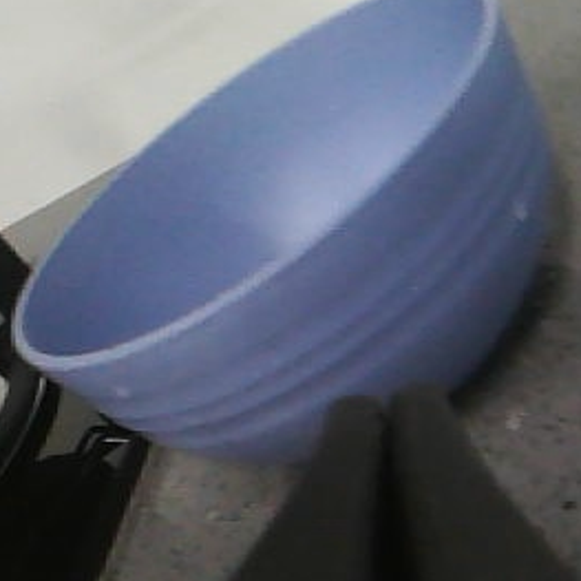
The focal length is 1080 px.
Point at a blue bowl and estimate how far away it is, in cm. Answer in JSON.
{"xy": [228, 310], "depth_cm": 21.0}
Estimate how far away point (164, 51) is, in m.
0.610
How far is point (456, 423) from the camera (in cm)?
10.4
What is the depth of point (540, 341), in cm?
27.2
